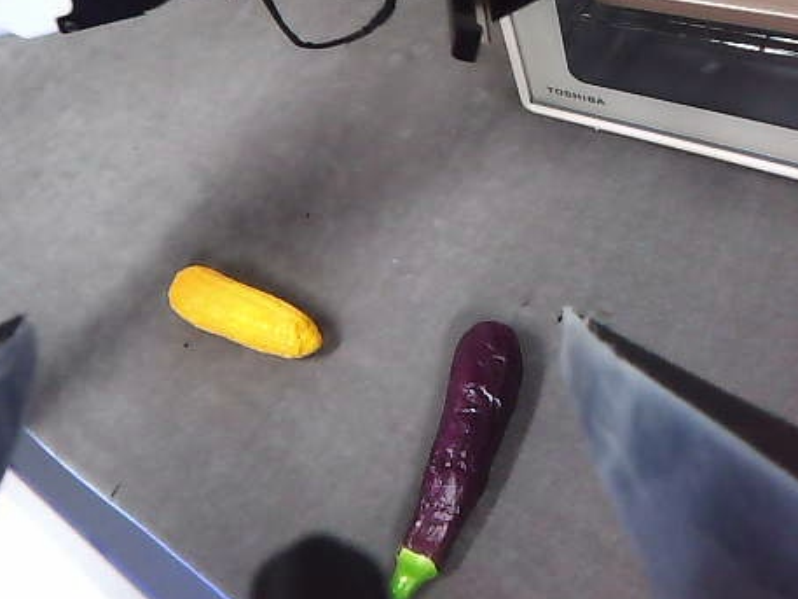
teleop check: sideways distance from claw to the oven? A rough figure will do.
It comes to 23 centimetres right.
How far is the oven in front of your fingers, counting only the gripper's forward direction? A rough figure will do.
That'd be 33 centimetres.
does the corn cob fall within 100 centimetres of gripper tips
(yes/no)
Yes.
